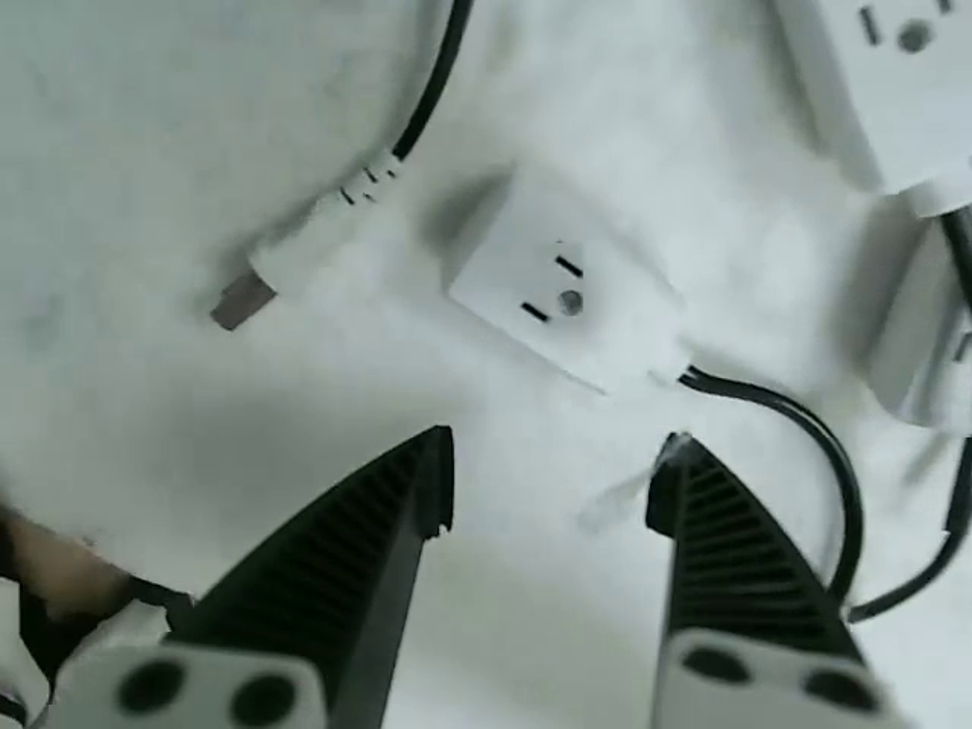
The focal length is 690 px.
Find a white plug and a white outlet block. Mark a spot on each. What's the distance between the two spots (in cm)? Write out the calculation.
White plug: at (541, 266), depth ≈ 14.3 cm
White outlet block: at (886, 64), depth ≈ 12.4 cm
Offset across the image ≈ 6.9 cm
Depth offset = 14.3 - 12.4 = 1.9 cm
Straight-line distance = √(offset across the image² + depth offset²) = √(6.9² + 1.9²) = 7.2 cm
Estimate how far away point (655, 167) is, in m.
0.153
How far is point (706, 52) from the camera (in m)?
0.144
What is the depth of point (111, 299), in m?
0.173
